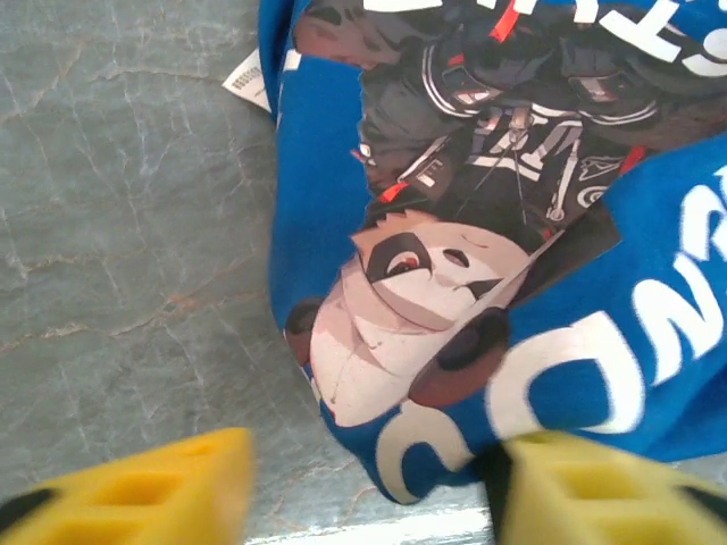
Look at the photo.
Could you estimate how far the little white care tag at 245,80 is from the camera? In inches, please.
about 7.6 inches
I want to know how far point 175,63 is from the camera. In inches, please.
about 7.4 inches
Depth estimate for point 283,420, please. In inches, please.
about 6.9 inches
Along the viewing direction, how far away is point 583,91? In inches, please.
about 6.4 inches
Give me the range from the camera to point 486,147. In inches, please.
about 6.0 inches
